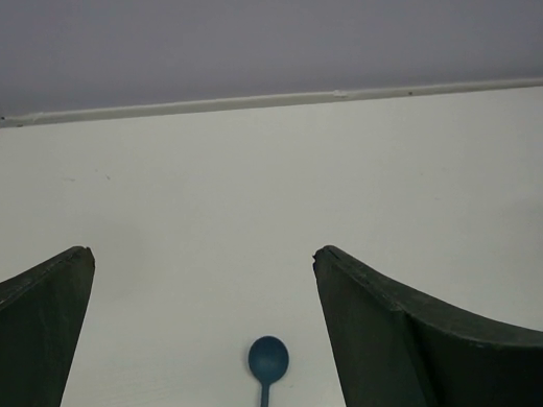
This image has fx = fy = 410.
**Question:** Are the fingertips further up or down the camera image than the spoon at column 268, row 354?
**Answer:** Up

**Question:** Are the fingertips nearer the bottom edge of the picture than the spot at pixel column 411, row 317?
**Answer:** No

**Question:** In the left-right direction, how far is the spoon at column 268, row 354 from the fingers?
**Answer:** 57 mm right

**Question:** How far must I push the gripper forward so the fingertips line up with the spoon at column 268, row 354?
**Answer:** Roughly 64 mm

